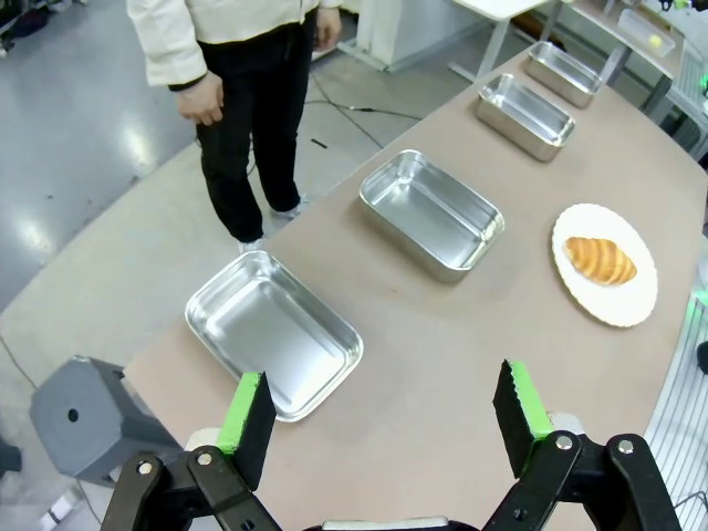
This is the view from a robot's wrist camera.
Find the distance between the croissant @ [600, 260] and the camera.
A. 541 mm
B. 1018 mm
A
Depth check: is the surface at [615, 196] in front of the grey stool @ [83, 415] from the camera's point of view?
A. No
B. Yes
A
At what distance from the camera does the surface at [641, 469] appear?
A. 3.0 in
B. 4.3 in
A
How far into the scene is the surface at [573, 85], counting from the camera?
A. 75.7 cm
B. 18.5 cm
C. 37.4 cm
A
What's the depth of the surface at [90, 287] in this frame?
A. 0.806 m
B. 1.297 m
B
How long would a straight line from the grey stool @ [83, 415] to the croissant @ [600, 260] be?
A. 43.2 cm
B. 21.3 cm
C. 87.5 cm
C
